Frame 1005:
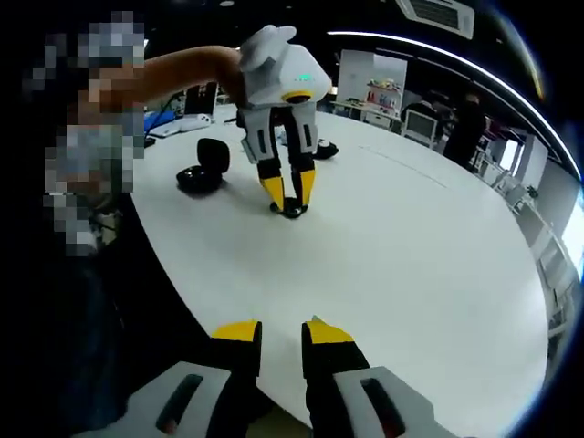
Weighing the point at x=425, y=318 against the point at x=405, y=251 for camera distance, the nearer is the point at x=425, y=318.
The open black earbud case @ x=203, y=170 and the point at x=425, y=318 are 37.3 cm apart.
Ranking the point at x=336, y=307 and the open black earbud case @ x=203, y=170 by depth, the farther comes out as the open black earbud case @ x=203, y=170.
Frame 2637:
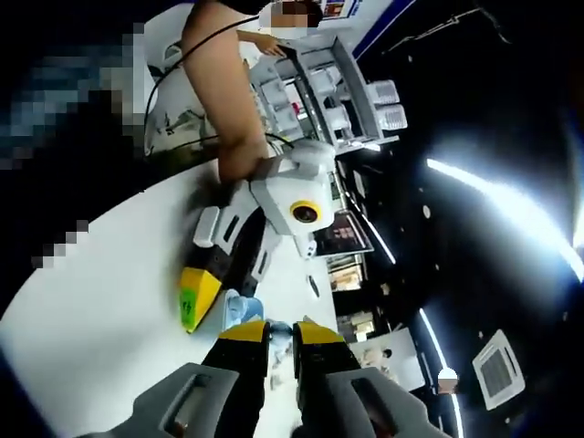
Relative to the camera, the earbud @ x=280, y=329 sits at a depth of 11.5 cm.
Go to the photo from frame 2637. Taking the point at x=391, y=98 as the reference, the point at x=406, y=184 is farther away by 140.9 cm.
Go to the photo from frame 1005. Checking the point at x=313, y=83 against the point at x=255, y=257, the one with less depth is the point at x=313, y=83.
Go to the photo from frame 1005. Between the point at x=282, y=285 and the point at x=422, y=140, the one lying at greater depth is the point at x=422, y=140.
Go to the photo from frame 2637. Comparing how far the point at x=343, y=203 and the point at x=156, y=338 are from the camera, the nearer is the point at x=156, y=338.
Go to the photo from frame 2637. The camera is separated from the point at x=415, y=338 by 344.5 cm.
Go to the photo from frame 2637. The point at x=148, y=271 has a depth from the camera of 10.9 cm.
